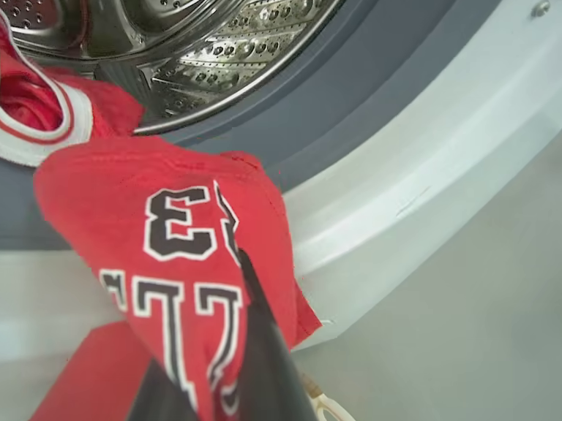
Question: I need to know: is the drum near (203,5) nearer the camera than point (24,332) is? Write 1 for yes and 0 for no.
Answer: 0

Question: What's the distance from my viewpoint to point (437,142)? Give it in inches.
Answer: 9.0 inches or so.

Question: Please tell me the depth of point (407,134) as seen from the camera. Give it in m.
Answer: That's 0.213 meters.

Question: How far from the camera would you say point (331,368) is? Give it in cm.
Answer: Looks like 48.7 centimeters.

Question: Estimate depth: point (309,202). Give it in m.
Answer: 0.227 meters.

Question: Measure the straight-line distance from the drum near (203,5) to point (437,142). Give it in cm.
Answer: 32.1 centimeters or so.

